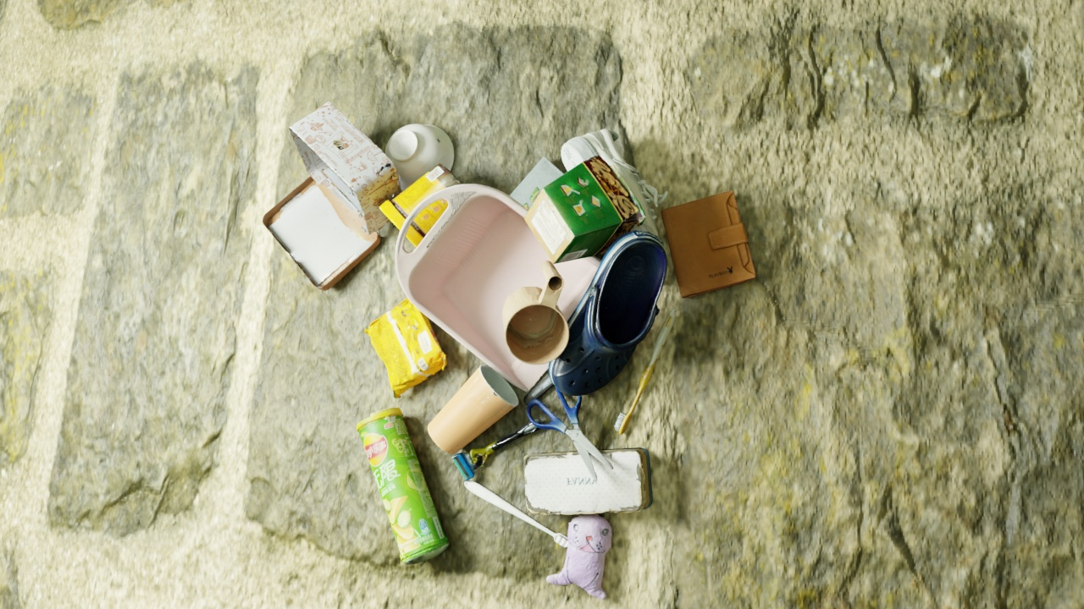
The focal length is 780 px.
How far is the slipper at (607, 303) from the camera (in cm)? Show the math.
Edges: (656, 237), (568, 395)
Physical size across the line of sight ≈ 24.0 cm
Size in pixels = √((656 − 568)² + (395 − 237)²) = 181 px
Distance = focal length × physical size / size in pixels = 780 × 24.0 / 181 = 103.4 cm
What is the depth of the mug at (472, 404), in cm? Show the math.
Edges: (433, 441), (506, 380)
Physical size across the line of sight ≈ 13.7 cm
Size in pixels = √((506 − 433)² + (441 − 380)²) = 95 px
Distance = focal length × physical size / size in pixels = 780 × 13.7 / 95 = 112.5 cm
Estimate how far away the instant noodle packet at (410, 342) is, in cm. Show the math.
Edges: (389, 310), (422, 382)
Physical size across the line of sight ≈ 12.0 cm
Size in pixels = √((422 − 389)² + (382 − 310)²) = 79 px
Distance = focal length × physical size / size in pixels = 780 × 12.0 / 79 = 118.5 cm
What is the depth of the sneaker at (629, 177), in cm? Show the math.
Edges: (560, 148), (659, 231)
Physical size across the line of sight ≈ 18.3 cm
Size in pixels = √((659 − 560)² + (231 − 148)²) = 129 px
Distance = focal length × physical size / size in pixels = 780 × 18.3 / 129 = 110.7 cm
